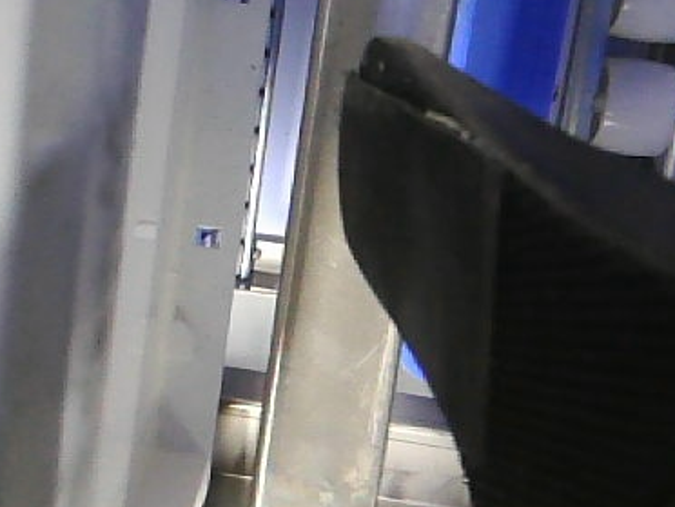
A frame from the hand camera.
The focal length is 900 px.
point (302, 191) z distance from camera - 24 cm
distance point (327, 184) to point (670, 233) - 17 cm
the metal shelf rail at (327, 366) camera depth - 25 cm
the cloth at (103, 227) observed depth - cloth not found
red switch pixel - can't see any red switch
